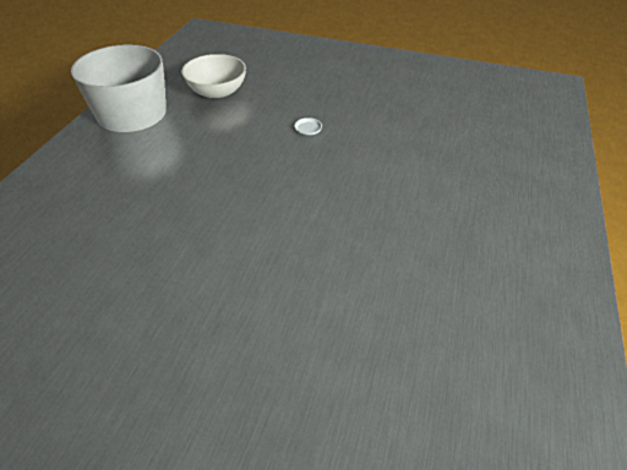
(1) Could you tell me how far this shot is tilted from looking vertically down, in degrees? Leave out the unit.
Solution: 44
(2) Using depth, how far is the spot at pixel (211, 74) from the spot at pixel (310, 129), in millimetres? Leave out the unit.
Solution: 281
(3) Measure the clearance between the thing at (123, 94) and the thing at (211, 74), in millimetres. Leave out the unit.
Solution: 41
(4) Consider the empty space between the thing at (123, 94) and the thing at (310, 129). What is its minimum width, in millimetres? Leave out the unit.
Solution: 257
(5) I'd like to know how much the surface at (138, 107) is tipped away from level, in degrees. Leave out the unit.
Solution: 82
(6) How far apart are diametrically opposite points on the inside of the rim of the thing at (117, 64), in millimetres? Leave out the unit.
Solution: 153
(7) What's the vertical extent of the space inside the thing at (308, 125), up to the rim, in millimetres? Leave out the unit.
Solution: 6
